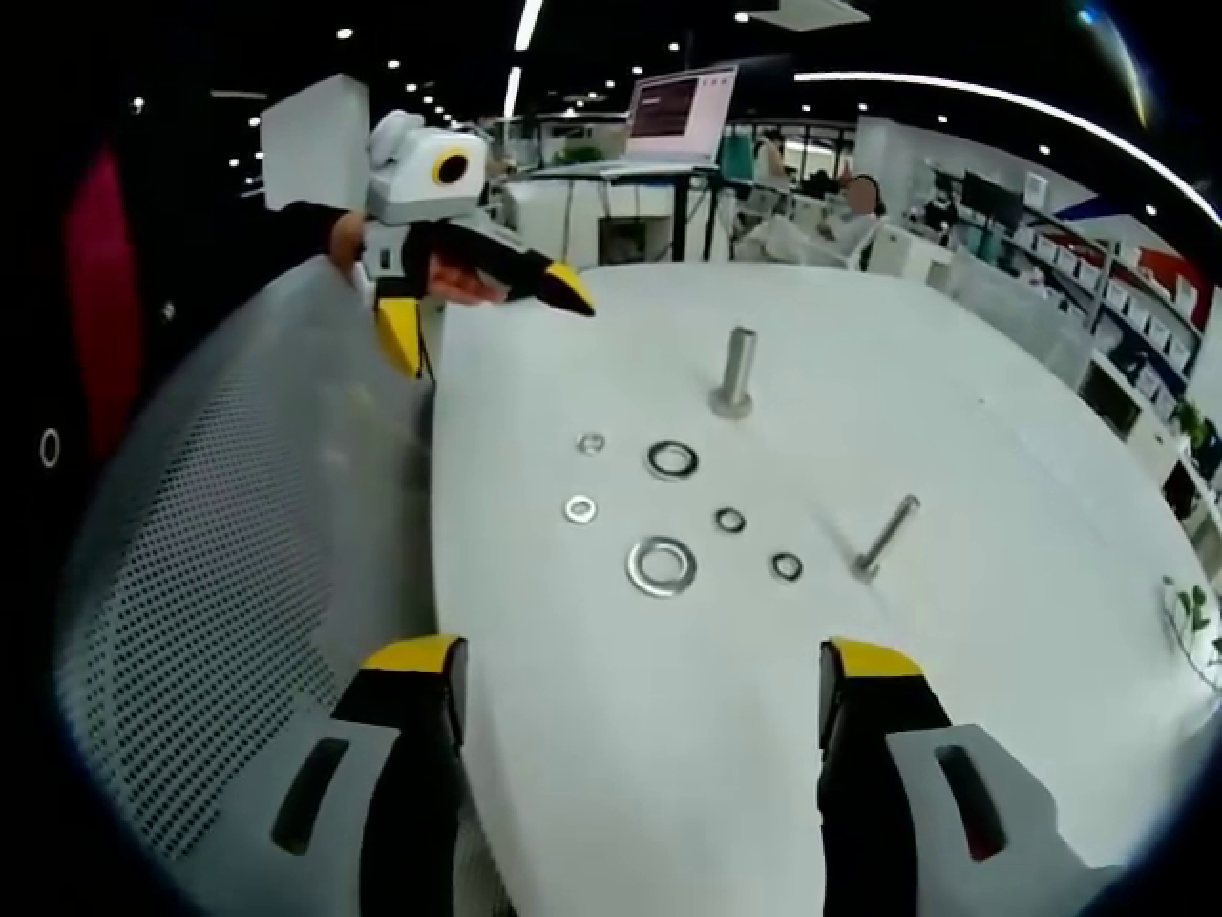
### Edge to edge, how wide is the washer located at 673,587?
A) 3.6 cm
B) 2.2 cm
A) 3.6 cm

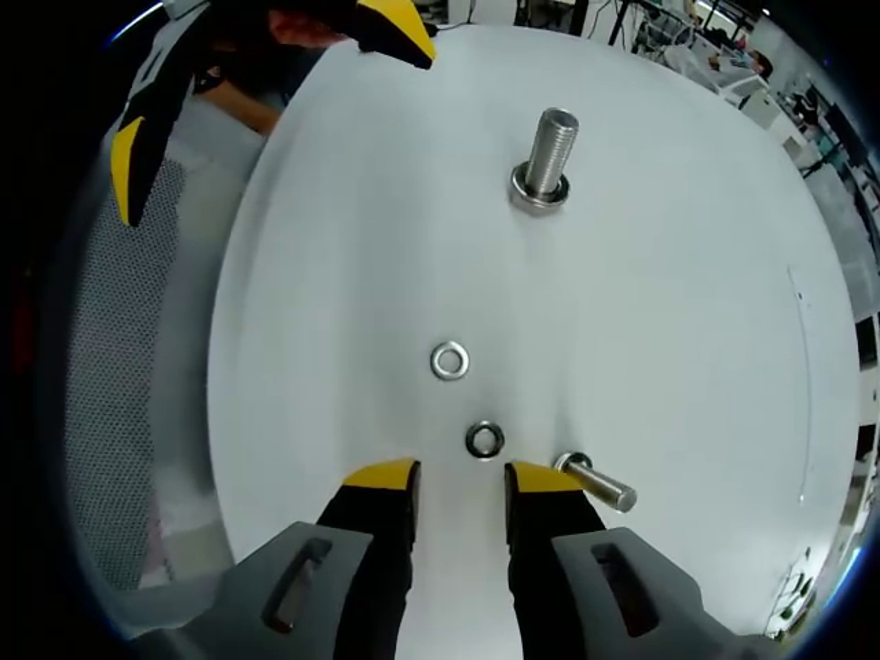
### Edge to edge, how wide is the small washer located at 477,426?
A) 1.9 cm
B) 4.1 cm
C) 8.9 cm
A) 1.9 cm

